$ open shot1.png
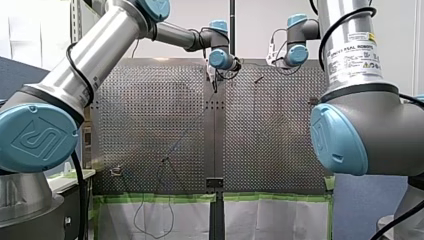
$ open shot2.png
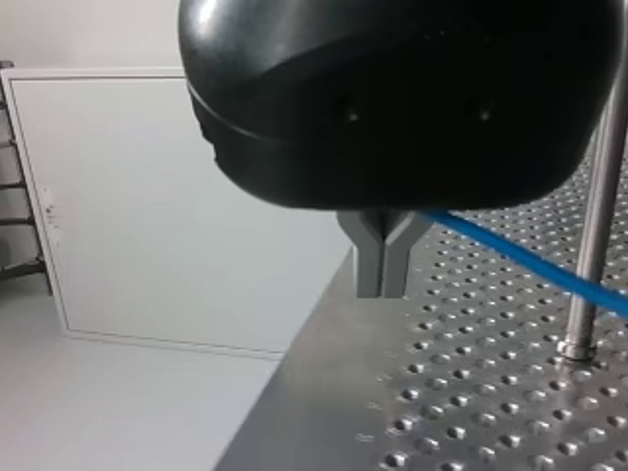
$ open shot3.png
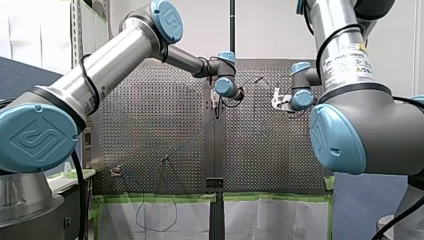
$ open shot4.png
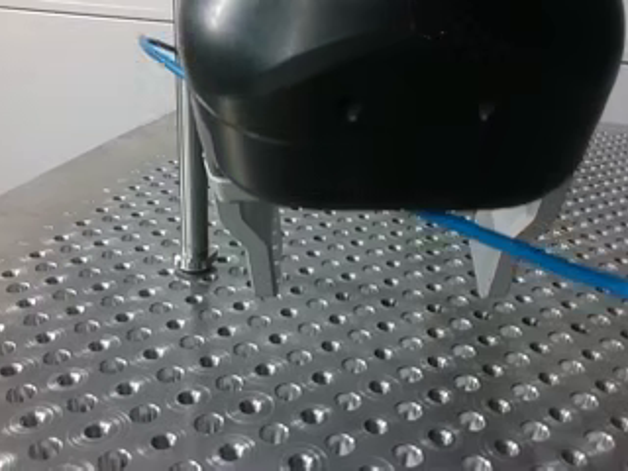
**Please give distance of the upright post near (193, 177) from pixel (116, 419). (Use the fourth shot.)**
10.9 centimetres

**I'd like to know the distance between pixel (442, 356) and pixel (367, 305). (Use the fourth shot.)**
4.4 centimetres

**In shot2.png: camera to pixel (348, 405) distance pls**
24.2 centimetres

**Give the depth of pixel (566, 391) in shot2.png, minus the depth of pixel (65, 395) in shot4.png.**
5.5 centimetres

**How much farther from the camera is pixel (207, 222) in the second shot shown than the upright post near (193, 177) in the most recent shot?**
116.0 centimetres

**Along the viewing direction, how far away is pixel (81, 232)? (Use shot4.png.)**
30.3 centimetres

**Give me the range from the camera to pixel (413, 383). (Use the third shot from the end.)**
25.4 centimetres

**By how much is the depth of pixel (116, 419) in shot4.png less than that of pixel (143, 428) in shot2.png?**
111.9 centimetres

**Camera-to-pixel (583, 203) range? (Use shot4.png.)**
39.8 centimetres

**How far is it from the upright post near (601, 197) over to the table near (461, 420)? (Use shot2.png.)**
10.8 centimetres

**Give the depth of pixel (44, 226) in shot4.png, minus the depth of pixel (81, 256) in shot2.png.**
-125.1 centimetres

